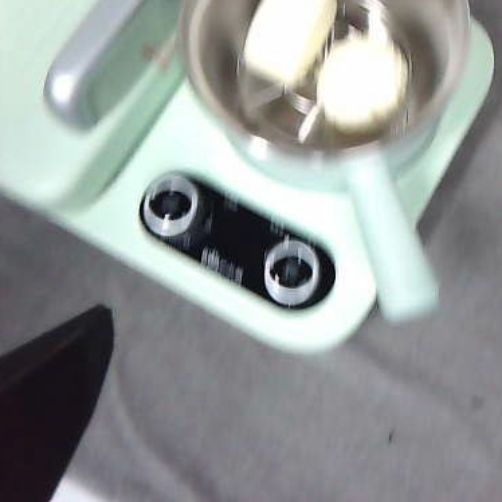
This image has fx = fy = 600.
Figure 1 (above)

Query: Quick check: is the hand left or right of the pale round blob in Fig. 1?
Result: Left.
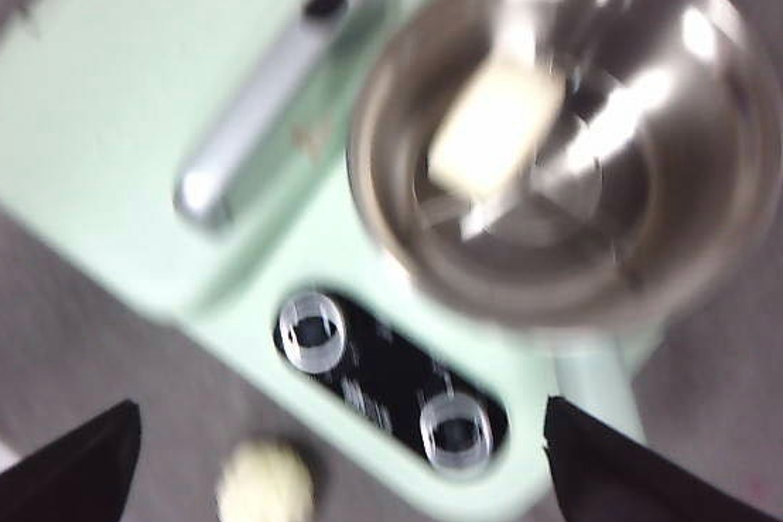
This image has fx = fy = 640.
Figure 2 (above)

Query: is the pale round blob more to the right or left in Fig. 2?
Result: Left.
